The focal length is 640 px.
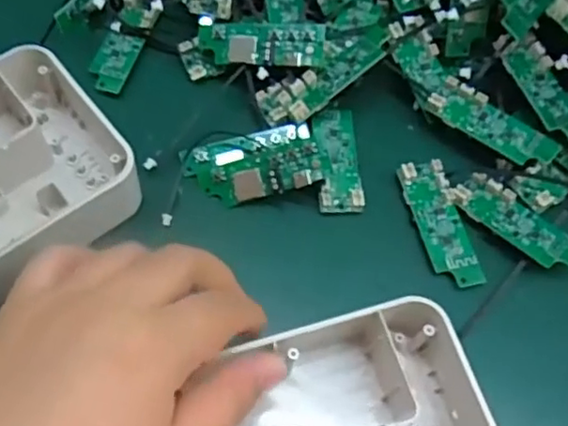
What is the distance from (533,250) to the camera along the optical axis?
321 millimetres

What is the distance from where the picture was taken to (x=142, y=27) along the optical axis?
0.37 metres

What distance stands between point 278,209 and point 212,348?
11.9 centimetres

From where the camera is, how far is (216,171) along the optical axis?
33.5 cm

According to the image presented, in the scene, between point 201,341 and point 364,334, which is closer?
point 201,341

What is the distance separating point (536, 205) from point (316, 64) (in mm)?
138

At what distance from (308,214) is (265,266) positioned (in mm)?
37

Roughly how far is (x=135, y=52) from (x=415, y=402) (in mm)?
244

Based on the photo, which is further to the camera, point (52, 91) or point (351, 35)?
point (351, 35)

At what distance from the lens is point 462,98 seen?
0.35 meters

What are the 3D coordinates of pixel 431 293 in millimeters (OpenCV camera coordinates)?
(73, 40, 320)

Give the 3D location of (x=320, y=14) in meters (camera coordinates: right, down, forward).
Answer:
(0.021, -0.116, 0.372)

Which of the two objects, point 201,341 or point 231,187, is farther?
point 231,187

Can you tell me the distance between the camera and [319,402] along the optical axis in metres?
0.29

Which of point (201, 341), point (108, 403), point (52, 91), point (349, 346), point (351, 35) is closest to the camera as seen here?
point (108, 403)

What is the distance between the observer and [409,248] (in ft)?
1.08

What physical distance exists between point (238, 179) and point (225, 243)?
0.03 meters

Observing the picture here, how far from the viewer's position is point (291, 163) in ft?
1.07

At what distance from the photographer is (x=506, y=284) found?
1.052 ft

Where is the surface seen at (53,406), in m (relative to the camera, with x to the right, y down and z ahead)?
(-0.071, 0.060, 0.195)

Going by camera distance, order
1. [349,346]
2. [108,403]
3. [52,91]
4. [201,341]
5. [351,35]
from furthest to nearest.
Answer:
[351,35] > [52,91] > [349,346] > [201,341] > [108,403]

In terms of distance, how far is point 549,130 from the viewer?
34.1 centimetres

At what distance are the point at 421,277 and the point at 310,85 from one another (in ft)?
0.39
